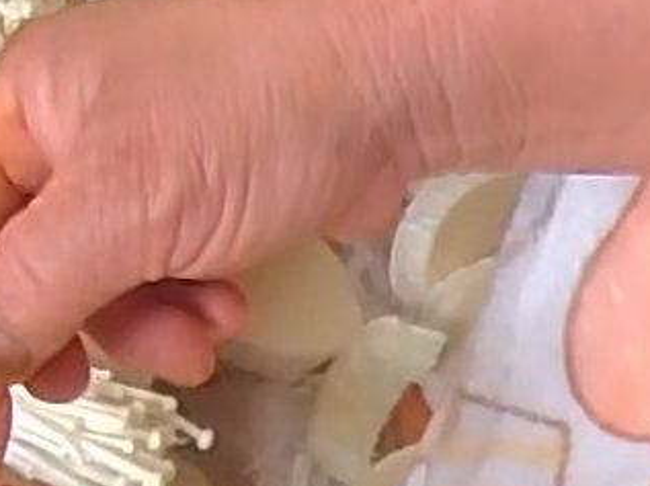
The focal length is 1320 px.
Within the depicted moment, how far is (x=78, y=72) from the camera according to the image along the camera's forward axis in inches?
10.29

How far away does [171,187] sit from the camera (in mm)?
250

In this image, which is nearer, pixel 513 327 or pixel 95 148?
pixel 95 148

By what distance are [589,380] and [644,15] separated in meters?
0.138

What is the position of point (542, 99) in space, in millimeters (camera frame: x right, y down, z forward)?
(45, -30, 277)

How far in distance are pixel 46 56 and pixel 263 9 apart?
4.6cm

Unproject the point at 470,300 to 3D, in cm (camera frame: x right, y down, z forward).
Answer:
(5.7, 2.3, 53.5)

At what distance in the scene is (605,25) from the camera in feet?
0.875

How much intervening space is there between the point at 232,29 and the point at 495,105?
5.7 cm

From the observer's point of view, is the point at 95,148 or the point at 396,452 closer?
the point at 95,148

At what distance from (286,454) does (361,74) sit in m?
0.302

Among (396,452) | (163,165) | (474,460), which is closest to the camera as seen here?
(163,165)

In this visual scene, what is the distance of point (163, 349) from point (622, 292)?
143 millimetres

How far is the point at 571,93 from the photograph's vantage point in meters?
0.276

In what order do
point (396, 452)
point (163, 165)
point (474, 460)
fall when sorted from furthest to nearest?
point (396, 452)
point (474, 460)
point (163, 165)

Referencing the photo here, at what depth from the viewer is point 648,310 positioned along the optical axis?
0.370 m

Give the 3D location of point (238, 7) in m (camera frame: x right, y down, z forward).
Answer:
(-0.017, -0.048, 0.264)

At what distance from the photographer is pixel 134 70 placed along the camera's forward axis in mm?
255

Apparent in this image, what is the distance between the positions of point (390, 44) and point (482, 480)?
0.157m

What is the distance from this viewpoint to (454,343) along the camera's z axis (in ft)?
1.743

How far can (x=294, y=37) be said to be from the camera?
0.260 metres

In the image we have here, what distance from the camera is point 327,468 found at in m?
0.531
